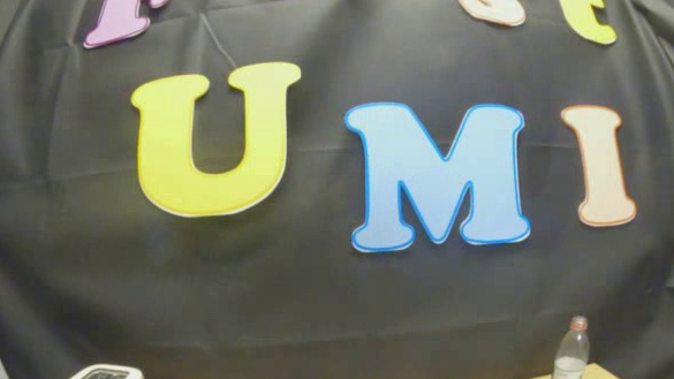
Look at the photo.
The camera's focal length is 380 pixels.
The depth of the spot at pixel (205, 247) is 26 in.
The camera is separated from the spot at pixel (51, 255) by 25 in.
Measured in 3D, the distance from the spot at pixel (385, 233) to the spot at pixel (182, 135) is 18 in.
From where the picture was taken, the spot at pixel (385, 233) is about 27 in away.
